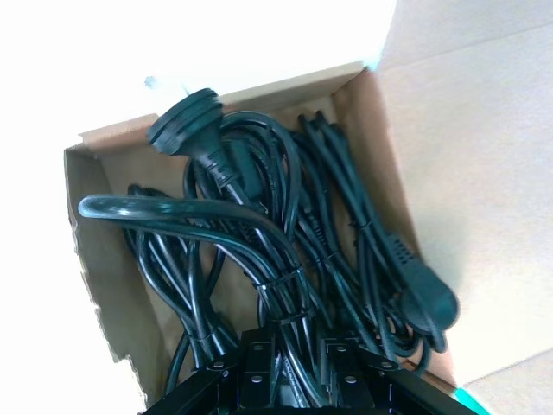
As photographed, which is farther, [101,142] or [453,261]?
[453,261]

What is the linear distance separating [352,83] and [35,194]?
22.2 cm

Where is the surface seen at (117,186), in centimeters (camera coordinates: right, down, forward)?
(-11.2, -1.6, 23.4)

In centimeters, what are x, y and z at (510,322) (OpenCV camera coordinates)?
(16.4, 8.0, 23.6)

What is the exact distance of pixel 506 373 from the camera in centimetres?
23.3

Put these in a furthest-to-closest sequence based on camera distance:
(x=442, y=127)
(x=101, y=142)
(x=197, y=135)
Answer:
(x=442, y=127) → (x=101, y=142) → (x=197, y=135)

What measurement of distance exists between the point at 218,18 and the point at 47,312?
231 millimetres

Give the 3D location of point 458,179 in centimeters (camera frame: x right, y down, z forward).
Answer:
(12.3, -2.0, 22.9)

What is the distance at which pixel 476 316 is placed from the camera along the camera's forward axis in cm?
23.2

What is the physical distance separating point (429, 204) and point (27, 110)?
0.876 feet

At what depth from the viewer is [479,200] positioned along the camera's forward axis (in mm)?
232

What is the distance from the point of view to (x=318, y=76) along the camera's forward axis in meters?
0.23

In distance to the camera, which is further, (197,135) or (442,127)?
(442,127)

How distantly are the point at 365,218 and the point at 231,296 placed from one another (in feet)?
0.36

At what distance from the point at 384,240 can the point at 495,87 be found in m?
0.13

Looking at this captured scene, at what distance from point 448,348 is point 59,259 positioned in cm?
26.6

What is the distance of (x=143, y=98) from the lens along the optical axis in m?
0.23

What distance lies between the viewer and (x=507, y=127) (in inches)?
9.09

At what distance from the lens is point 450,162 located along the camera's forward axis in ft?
0.75

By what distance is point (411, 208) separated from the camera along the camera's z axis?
226 mm

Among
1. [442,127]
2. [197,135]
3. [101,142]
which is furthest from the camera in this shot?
[442,127]

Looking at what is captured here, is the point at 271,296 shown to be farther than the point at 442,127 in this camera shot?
No

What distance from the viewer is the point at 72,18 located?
8.49 inches
